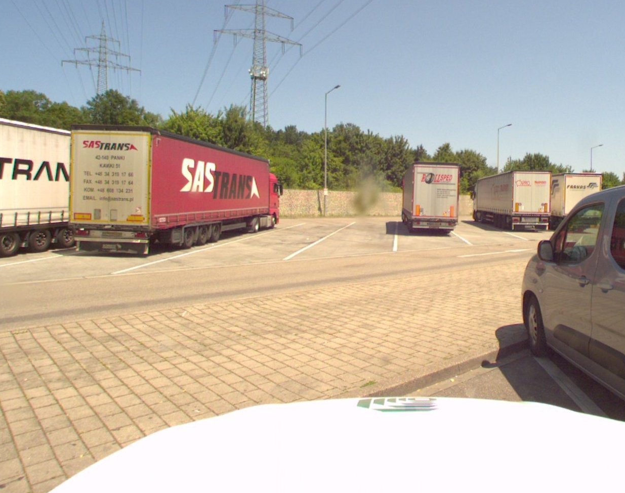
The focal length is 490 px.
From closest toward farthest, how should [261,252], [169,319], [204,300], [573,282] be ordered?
1. [573,282]
2. [169,319]
3. [204,300]
4. [261,252]

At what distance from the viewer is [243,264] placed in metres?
14.9

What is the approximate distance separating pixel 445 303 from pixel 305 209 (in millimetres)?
41079

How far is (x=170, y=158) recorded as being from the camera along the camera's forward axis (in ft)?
55.9

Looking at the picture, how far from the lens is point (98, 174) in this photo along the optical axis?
16.2m

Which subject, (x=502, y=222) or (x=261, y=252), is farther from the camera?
(x=502, y=222)

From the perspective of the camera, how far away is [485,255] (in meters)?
15.8

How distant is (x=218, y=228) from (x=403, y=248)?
802 centimetres

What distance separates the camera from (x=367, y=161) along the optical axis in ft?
186

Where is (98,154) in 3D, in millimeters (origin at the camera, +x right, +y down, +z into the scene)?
(-6367, -2828, 16173)

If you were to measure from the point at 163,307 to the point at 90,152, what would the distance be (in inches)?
394

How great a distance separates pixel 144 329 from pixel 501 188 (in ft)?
104

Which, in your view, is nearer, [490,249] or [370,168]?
[490,249]

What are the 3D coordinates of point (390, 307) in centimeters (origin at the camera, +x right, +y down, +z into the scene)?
(119, 87, 713)

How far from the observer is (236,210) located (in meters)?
23.6

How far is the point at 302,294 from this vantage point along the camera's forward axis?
326 inches

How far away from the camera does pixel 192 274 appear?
1274 centimetres

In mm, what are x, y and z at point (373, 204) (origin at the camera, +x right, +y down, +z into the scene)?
(7007, -4547, 53040)

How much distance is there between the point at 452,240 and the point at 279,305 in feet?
57.7

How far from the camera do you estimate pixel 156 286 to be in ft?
35.3

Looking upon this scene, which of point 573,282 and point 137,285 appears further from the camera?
point 137,285

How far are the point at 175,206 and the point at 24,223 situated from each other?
433 cm

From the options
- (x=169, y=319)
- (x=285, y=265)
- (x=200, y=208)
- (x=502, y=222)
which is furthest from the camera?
(x=502, y=222)
